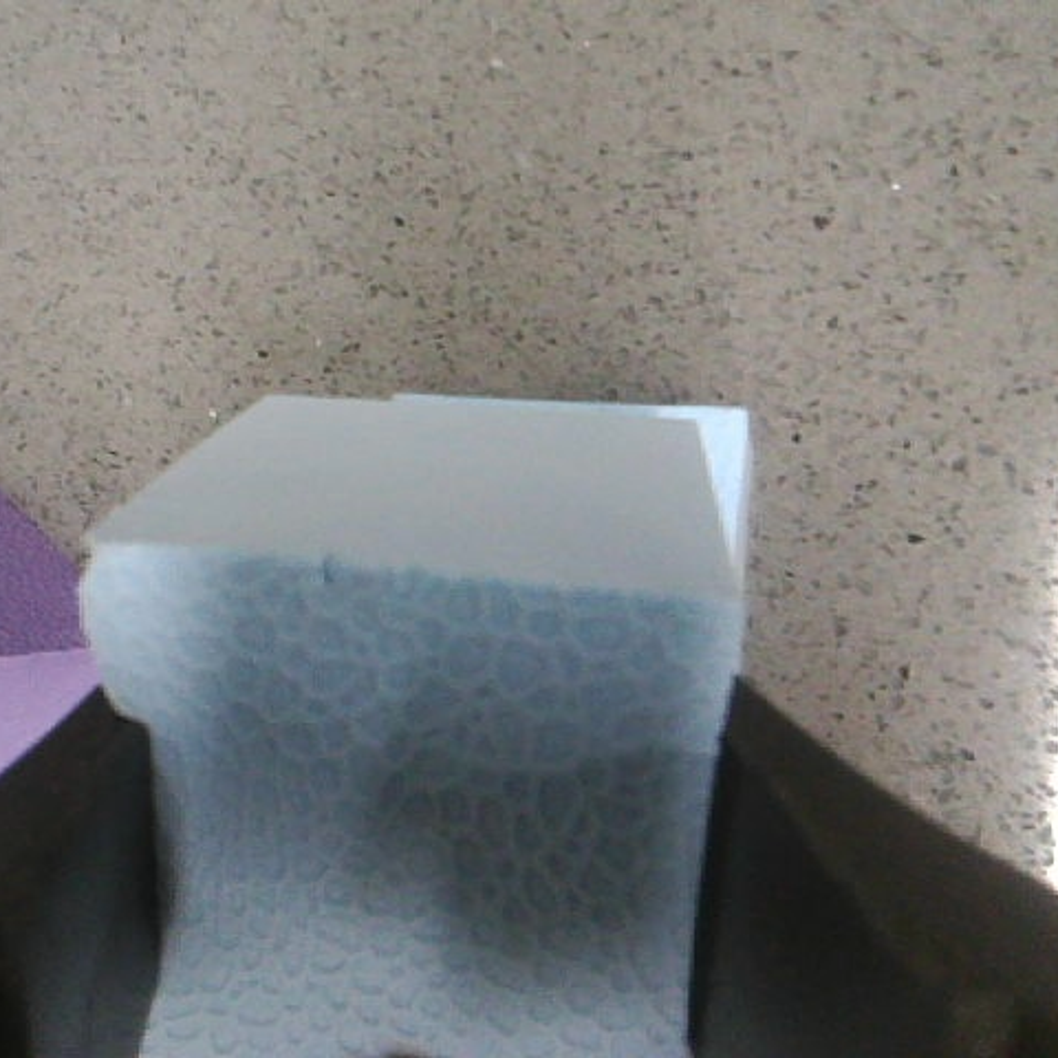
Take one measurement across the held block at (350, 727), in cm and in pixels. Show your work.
Physical span ≈ 5.0 cm
Edge pixels: (146, 727), (724, 727)
Span in pixels = 724 - 146 = 578 px
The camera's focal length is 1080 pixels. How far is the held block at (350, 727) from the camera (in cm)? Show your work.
Distance from the camera = focal length · physical span / span in pixels = 1080 · 5.0 / 578 = 9.3 cm
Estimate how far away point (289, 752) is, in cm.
9.5
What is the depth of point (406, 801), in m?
0.095
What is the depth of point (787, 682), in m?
0.221
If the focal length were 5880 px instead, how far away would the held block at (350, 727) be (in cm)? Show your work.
Distance from the camera = focal length · physical span / span in pixels = 5880 · 5.0 / 578 = 50.9 cm
